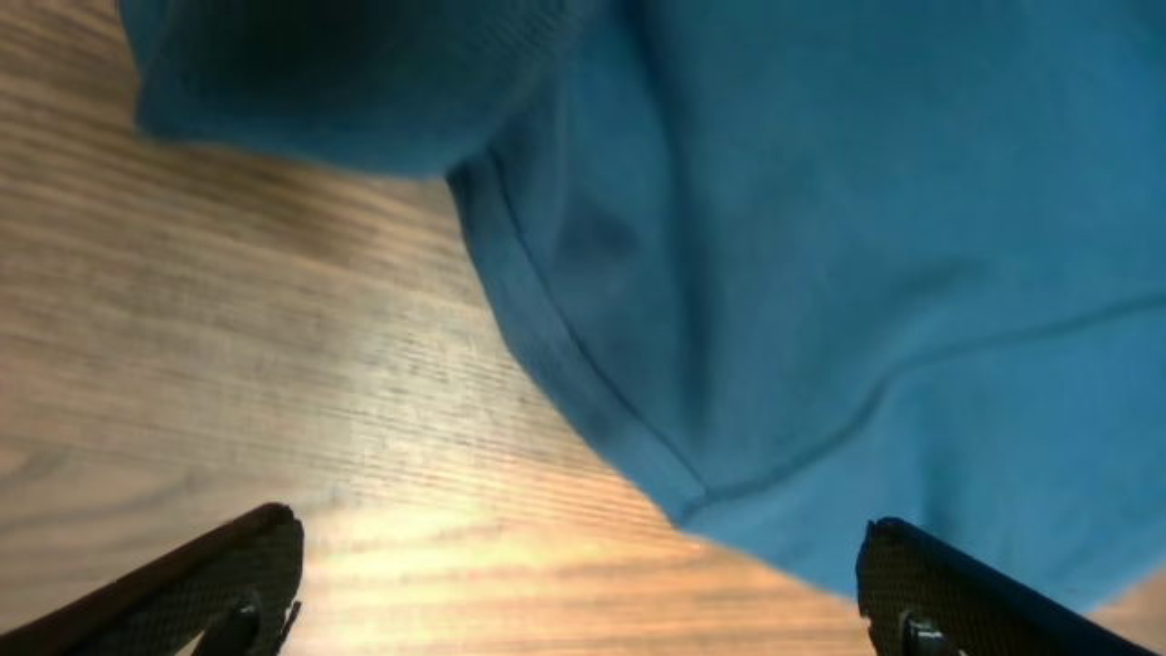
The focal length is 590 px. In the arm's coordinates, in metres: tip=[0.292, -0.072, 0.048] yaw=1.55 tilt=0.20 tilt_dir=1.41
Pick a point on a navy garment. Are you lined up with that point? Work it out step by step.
Navy garment: pixel (811, 199)
Spot straight below the gripper: (534, 357)
Offset right in the picture ~ 0.067 m
Offset up in the picture ~ 0.037 m
Picture right, in the arm's axes = (cos(yaw), sin(yaw)) = (cos(1.55), sin(1.55)) = (0.021, 1.000)
Picture up, in the arm's axes = (-sin(yaw), cos(yaw)) = (-1.000, 0.021)
Move = offset right * picture right + offset up * picture up = 0.067 * (0.021, 1.000) + 0.037 * (-1.000, 0.021) = (-0.036, 0.068) m
Target = tip + move = (0.292, -0.072) + (-0.036, 0.068) = (0.256, -0.004) m
Length of the move = sqrt((-0.036)**2 + 0.068**2) = 0.077 m
Lined up (within 0.02 m)? 0.077 >= 0.02, so no
